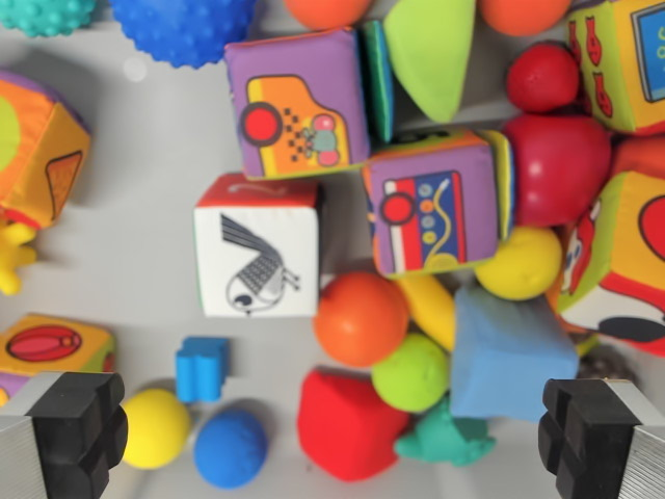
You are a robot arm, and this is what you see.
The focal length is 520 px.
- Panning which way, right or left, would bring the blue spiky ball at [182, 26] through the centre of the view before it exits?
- left
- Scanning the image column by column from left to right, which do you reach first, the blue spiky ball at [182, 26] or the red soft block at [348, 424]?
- the blue spiky ball
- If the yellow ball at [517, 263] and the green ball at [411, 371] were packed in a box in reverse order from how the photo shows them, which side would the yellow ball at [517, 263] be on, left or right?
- left
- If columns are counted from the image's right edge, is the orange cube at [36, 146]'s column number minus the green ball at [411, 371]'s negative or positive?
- positive
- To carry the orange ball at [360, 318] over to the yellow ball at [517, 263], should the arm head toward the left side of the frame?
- no
